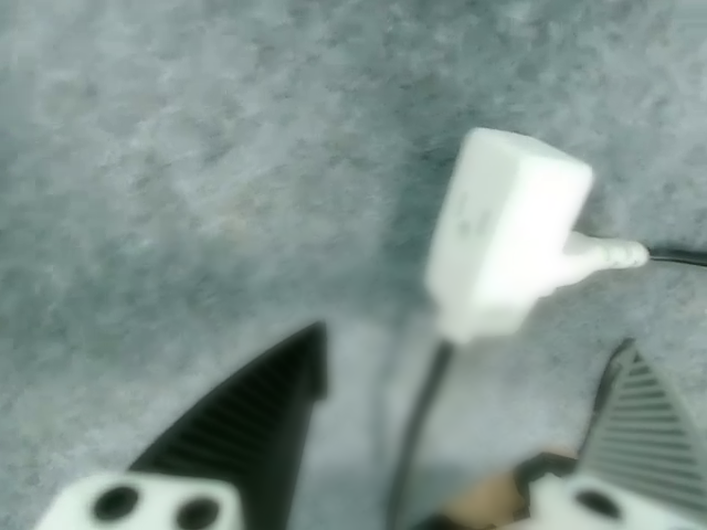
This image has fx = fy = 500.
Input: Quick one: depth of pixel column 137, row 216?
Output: 14.6 centimeters
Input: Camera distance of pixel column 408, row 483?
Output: 19.4 centimeters
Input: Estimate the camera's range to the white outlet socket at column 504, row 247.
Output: 12.1 centimeters
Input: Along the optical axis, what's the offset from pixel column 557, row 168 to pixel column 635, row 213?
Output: 3.0 centimeters
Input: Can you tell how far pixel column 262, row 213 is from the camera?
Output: 14.5 centimeters
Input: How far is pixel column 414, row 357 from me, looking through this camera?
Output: 16.7 centimeters
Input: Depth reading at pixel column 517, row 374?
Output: 17.0 centimeters
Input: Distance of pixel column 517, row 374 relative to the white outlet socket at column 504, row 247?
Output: 6.7 centimeters
